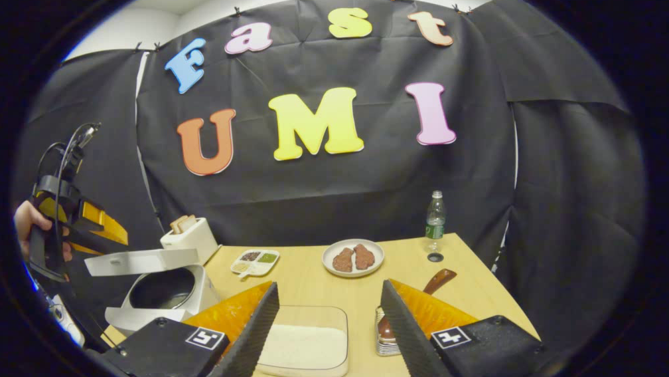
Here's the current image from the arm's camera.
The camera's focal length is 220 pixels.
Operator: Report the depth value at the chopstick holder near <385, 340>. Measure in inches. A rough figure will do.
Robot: Approximately 11 inches
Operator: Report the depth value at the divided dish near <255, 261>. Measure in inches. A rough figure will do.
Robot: Approximately 26 inches
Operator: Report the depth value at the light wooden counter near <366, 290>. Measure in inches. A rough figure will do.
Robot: Approximately 19 inches
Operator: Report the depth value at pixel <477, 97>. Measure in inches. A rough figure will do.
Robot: Approximately 29 inches
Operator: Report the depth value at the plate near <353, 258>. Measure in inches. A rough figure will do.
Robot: Approximately 25 inches
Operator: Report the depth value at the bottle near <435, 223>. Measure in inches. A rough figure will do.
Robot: Approximately 24 inches
